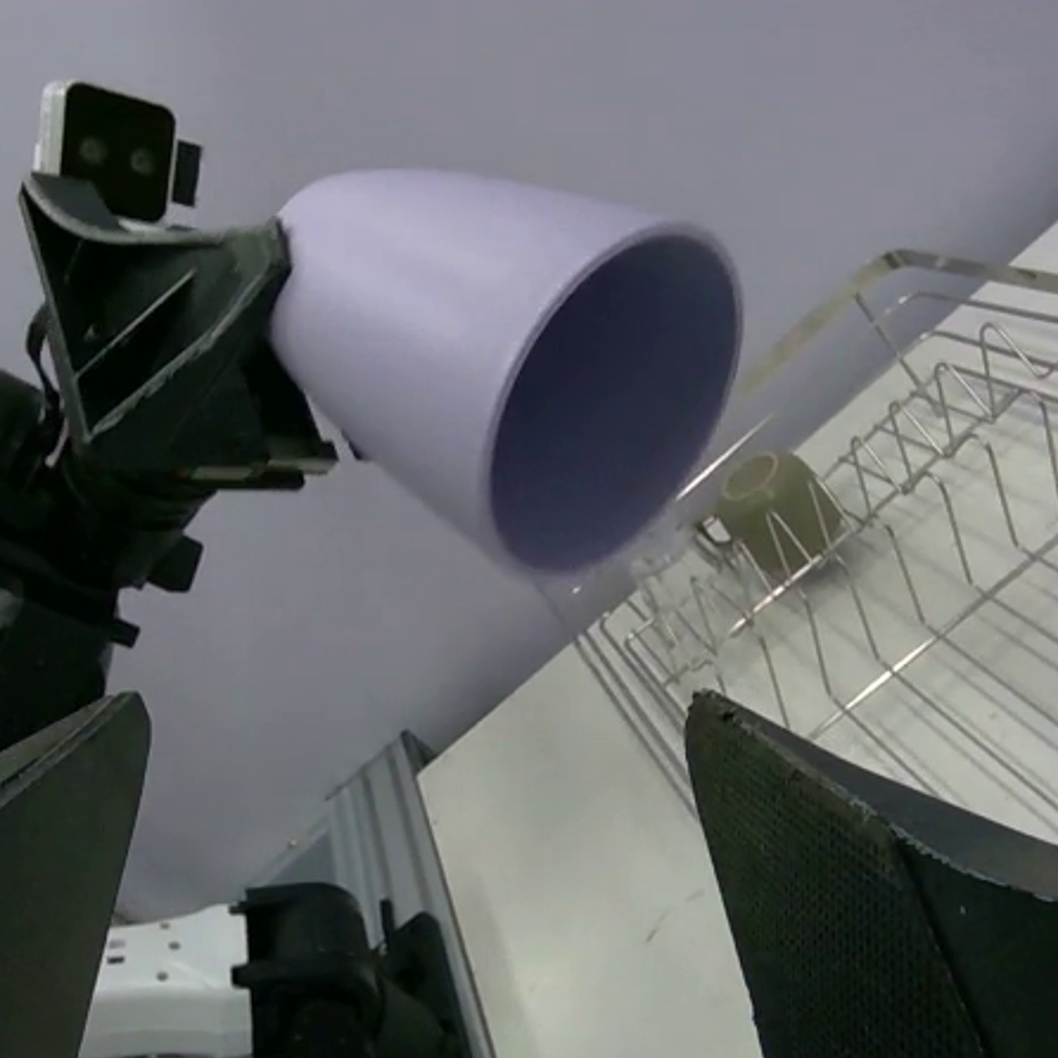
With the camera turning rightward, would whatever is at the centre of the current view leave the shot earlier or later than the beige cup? earlier
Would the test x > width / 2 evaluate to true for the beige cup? yes
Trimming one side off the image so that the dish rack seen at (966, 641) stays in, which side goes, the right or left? left
